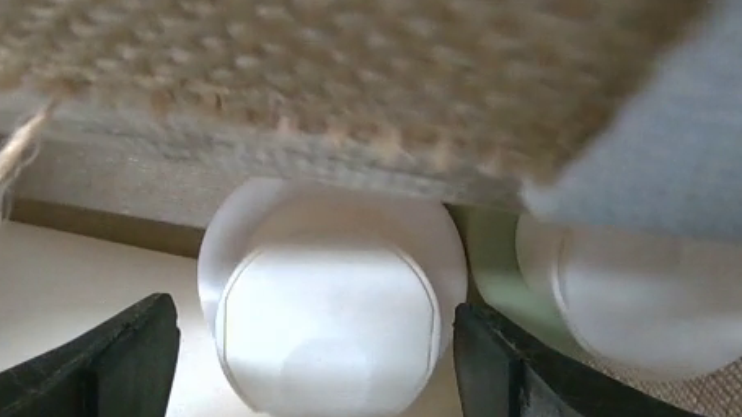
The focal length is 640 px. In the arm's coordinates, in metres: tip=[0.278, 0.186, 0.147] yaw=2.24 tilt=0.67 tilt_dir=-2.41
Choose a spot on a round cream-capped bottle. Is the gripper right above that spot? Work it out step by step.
Round cream-capped bottle: at (328, 320)
Where the gripper would land: (326, 305)
Error right in the picture ≈ 0.002 m
Error up in the picture ≈ 0.004 m
Picture right, in the arm's axes = (cos(yaw), sin(yaw)) = (cos(2.24), sin(2.24)) = (-0.620, 0.784)
Picture up, in the arm's axes = (-sin(yaw), cos(yaw)) = (-0.784, -0.620)
Move = error right * picture right + error up * picture up = 0.002 * (-0.620, 0.784) + 0.004 * (-0.784, -0.620) = (-0.004, -0.001) m
New position = tip + move = (0.278, 0.186) + (-0.004, -0.001) = (0.274, 0.185) m
Length of the move = sqrt((-0.004)^2 + (-0.001)^2) = 0.004 m
Lined up (within 0.02 m)? 0.004 < 0.02, so yes
